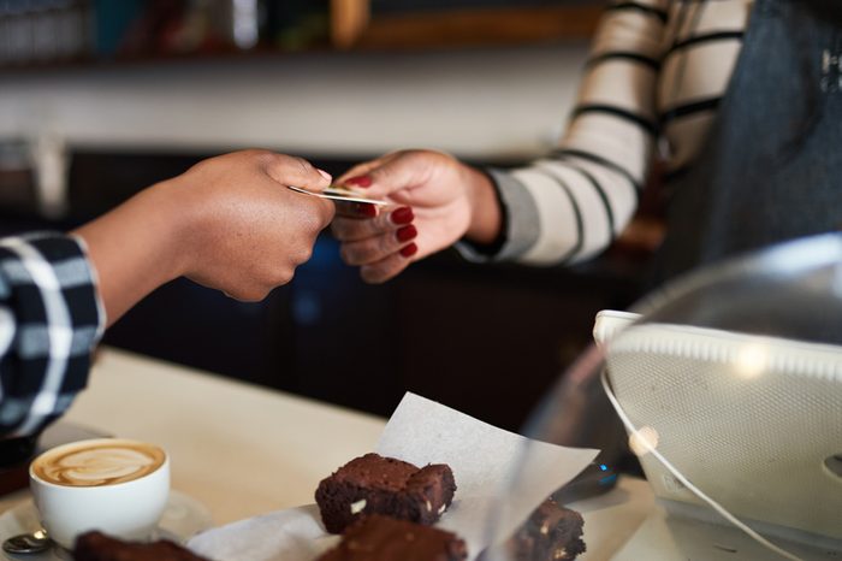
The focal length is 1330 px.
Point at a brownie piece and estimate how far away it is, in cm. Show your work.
Position in the image: (384, 491)
Edges: (315, 496), (455, 486)
Span in the image = √((455 − 315)² + (496 − 486)²) = 140 px
True span ≈ 8.0 cm
Depth = focal length × true span ÷ span in the image = 1330 × 8.0 ÷ 140 = 76.0 cm
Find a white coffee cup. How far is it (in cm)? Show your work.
Position in the image: (100, 489)
Edges: (33, 494), (169, 483)
Span in the image = √((169 − 33)² + (494 − 483)²) = 136 px
True span ≈ 8.3 cm
Depth = focal length × true span ÷ span in the image = 1330 × 8.3 ÷ 136 = 81.2 cm
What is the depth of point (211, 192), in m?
0.779
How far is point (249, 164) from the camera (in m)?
0.800
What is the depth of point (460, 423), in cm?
81.3
